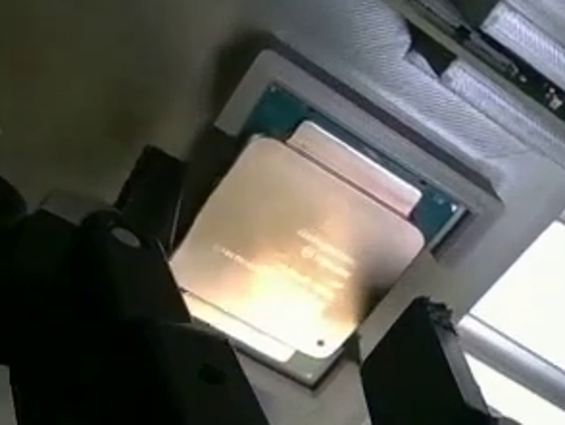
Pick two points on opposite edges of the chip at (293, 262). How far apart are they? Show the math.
Real size ~ 4.1 cm
Opposite edges: (206, 202), (366, 312)
Size in pixels = sqrt((366 - 206)**2 + (312 - 202)**2) = 194 px
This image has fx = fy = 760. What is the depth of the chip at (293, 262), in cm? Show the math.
Depth = focal length * real size / size in pixels = 760 * 4.1 / 194 = 16.1 cm
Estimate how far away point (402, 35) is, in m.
0.144
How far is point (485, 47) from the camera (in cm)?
12.5
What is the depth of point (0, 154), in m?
0.157
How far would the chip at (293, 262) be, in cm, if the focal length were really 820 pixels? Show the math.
Depth = focal length * real size / size in pixels = 820 * 4.1 / 194 = 17.3 cm
